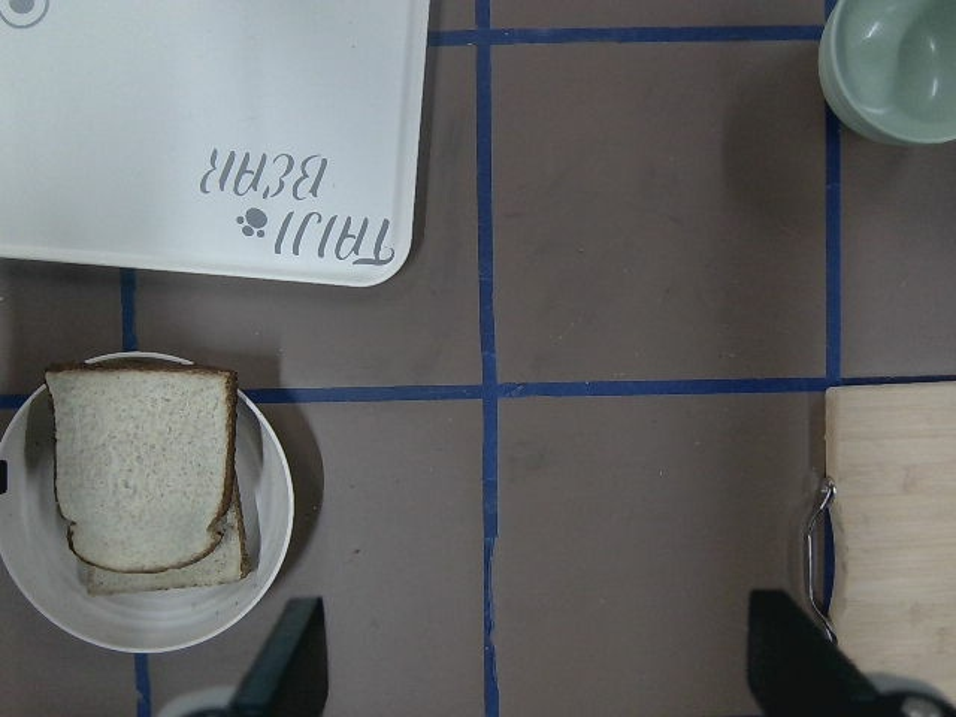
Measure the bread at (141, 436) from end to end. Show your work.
Real span ≈ 13.8 cm
Edges: (141, 363), (141, 572)
Span in the image = 572 - 363 = 209 px
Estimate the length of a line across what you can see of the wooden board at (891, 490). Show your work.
Real span ≈ 19.5 cm
Edges: (891, 386), (891, 672)
Span in the image = 672 - 386 = 286 px
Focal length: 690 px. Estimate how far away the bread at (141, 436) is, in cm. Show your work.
Distance from the camera = focal length * real span / span in the image = 690 * 13.8 / 209 = 45.6 cm
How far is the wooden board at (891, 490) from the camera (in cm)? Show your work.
Distance from the camera = focal length * real span / span in the image = 690 * 19.5 / 286 = 47.0 cm
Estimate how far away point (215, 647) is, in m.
0.487
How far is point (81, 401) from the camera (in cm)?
42.3
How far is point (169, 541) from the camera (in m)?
0.448
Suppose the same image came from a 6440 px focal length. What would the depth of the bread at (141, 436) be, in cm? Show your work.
Distance from the camera = focal length * real span / span in the image = 6440 * 13.8 / 209 = 425.2 cm
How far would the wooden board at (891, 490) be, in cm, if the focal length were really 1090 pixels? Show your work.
Distance from the camera = focal length * real span / span in the image = 1090 * 19.5 / 286 = 74.3 cm
